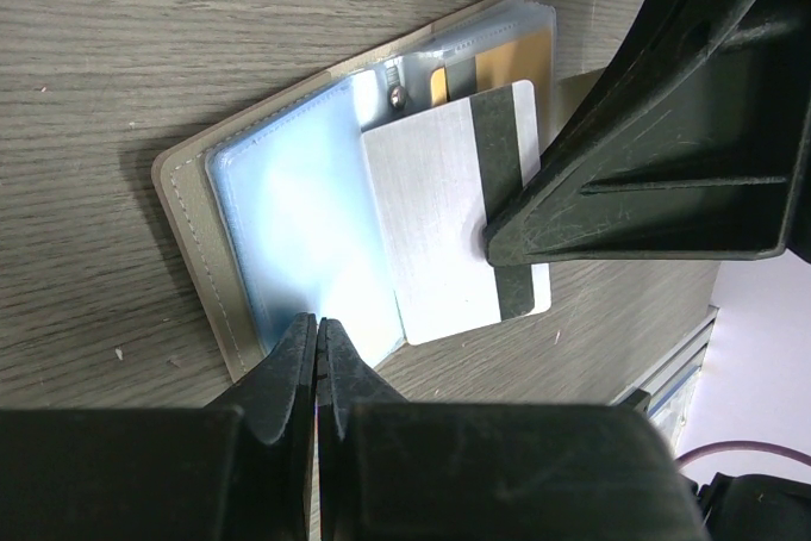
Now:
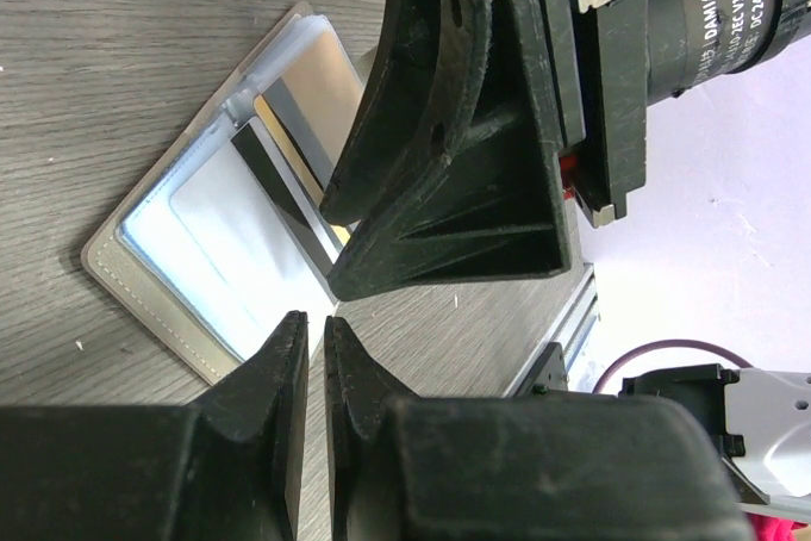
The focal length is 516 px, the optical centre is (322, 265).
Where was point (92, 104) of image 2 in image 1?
[201, 54]
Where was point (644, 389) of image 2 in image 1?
[744, 489]
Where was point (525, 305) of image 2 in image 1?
[629, 347]
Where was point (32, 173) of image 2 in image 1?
[104, 140]
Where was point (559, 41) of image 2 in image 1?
out of view
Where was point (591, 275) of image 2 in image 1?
[711, 321]
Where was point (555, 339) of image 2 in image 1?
[645, 386]
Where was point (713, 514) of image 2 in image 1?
on the gripper
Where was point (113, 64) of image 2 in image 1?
[241, 3]
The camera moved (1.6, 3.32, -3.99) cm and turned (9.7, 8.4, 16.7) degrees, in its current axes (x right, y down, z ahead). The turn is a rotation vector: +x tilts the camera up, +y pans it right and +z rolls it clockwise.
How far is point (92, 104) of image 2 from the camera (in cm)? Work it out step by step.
Same point in image 1: (201, 54)
Lens distortion: small
With the camera's turn undone = (201, 54) rotated by (-9.7, -8.4, -16.7) degrees = (82, 195)
Disparity in y = 195 − 104 = 91 px
Pixels from centre = 195 − 265 = -70 px
Depth = (focal length × move down − pixels from centre × move ahead) ÷ disparity = (516 × 3.32 − (-70) × (-3.99)) ÷ 91 = (1713.12 − 279.3) ÷ 91 = 1433.82 ÷ 91 = 15.8 cm
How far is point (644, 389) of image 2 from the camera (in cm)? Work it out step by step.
Same point in image 1: (744, 489)
Lens distortion: small
With the camera's turn undone = (744, 489) rotated by (-9.7, -8.4, -16.7) degrees = (708, 449)
Disparity in x = 708 − 644 = 64 px
Pixels from centre = 708 − 322 = 386 px
Depth = (focal length × move right − pixels from centre × move ahead) ÷ disparity = (516 × 1.6 − 386 × (-3.99)) ÷ 64 = (825.6 − (-1540.14)) ÷ 64 = 2365.74 ÷ 64 = 37.0 cm
